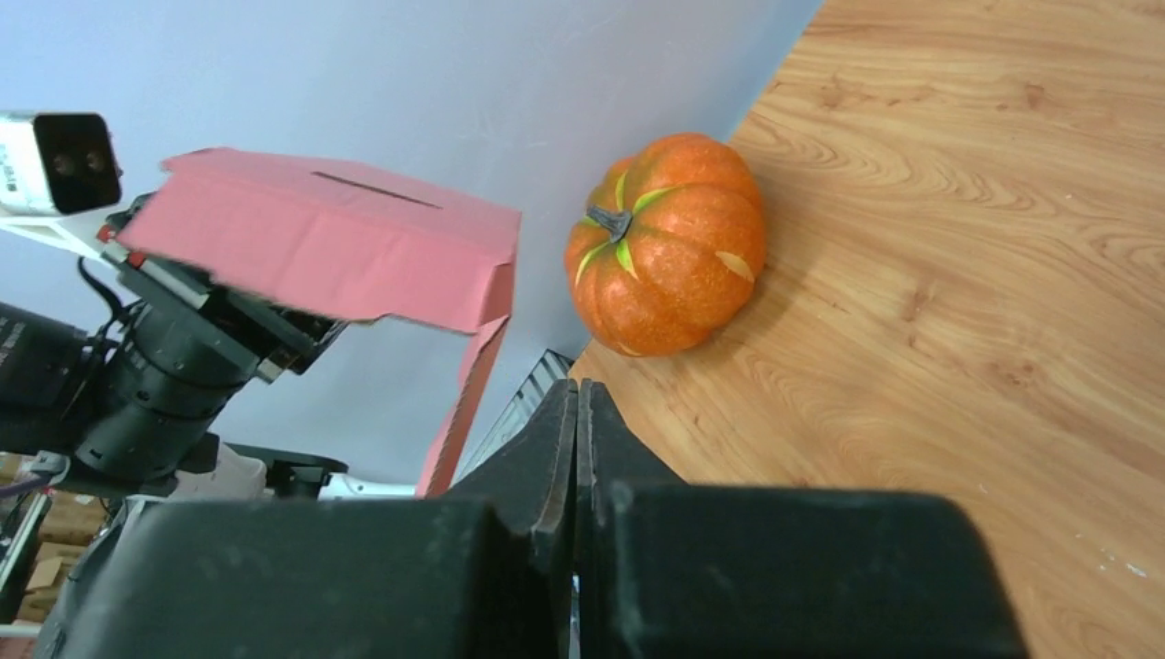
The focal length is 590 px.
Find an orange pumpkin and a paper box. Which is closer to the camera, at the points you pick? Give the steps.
Orange pumpkin: pixel (665, 247), depth ≈ 51.1 cm
Paper box: pixel (341, 239), depth ≈ 13.0 cm
Depths: 13.0 < 51.1
Answer: paper box
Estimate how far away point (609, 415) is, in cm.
11.6
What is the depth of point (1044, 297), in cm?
39.4
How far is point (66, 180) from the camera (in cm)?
24.9
